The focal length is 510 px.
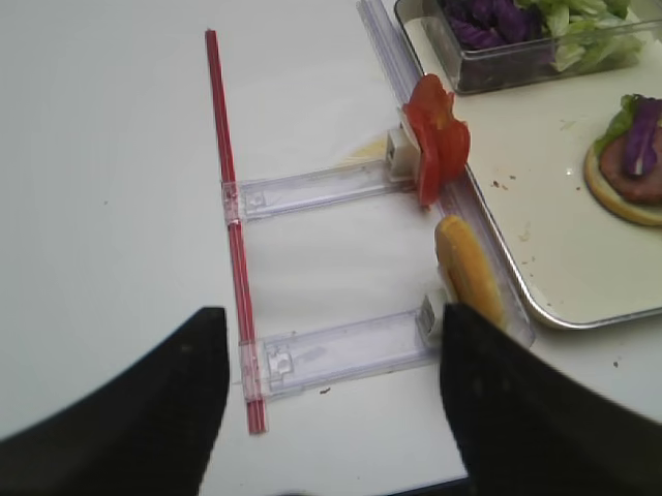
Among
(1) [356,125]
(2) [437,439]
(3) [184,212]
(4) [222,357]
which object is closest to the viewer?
(4) [222,357]

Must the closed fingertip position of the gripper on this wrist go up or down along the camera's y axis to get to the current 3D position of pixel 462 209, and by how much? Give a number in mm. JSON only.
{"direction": "up", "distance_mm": 40}

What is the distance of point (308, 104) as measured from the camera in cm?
46.2

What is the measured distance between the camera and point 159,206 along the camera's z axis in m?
0.406

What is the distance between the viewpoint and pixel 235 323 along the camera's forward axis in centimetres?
34.8

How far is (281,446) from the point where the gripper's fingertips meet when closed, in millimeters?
214

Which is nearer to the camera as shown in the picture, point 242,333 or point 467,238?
point 467,238

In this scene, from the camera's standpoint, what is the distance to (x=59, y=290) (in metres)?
0.368

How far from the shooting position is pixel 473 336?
0.098 metres

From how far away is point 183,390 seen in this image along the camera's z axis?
0.294 feet

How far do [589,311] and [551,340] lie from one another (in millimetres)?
35

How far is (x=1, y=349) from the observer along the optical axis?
34.5 centimetres

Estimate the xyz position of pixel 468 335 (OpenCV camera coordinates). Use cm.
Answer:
(2.7, 2.2, 10.0)

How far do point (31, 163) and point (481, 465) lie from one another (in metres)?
0.454

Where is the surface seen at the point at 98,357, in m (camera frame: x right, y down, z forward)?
(-0.155, 0.088, 0.340)

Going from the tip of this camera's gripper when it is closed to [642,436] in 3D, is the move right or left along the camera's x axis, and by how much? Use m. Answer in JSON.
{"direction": "right", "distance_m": 0.038}

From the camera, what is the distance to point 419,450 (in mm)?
301

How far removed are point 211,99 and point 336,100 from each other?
116mm

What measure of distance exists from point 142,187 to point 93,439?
37.8 cm

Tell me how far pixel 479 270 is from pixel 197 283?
203mm

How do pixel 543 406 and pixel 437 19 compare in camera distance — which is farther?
pixel 437 19

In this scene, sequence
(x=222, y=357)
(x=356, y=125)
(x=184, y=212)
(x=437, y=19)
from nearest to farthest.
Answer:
(x=222, y=357) < (x=184, y=212) < (x=356, y=125) < (x=437, y=19)

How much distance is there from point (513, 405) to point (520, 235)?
0.318 m

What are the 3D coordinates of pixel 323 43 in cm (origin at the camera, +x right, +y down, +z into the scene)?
(-0.9, -18.1, 50.9)

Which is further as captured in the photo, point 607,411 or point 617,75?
point 617,75

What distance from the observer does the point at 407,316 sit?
34.6 cm

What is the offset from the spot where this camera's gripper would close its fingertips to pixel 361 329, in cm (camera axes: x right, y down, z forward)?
(1.9, 4.3, 22.1)
